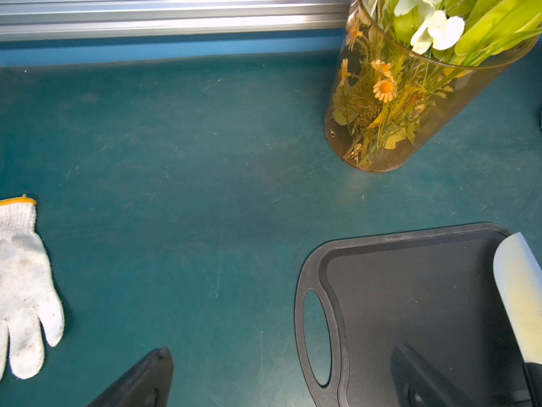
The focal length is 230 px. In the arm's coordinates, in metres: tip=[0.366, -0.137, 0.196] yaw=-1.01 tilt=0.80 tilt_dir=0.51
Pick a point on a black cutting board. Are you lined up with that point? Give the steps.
Black cutting board: at (407, 287)
Going straight down, the gripper lands at: (275, 314)
Offset right in the image ≈ 0.163 m
Offset up in the image ≈ 0.028 m
Image right, in the arm's axes = (cos(yaw), sin(yaw)) = (cos(-1.01), sin(-1.01)) = (0.532, -0.847)
Image up, in the arm's axes = (-sin(yaw), cos(yaw)) = (0.847, 0.532)
Move = offset right × image right + offset up × image up = 0.163 × (0.532, -0.847) + 0.028 × (0.847, 0.532) = (0.110, -0.123) m
Goal = tip + move = (0.366, -0.137) + (0.110, -0.123) = (0.476, -0.260) m
Length of the move = √(0.110² + (-0.123)²) = 0.165 m
Lined up (within 0.02 m)? 0.165 ≥ 0.02, so no
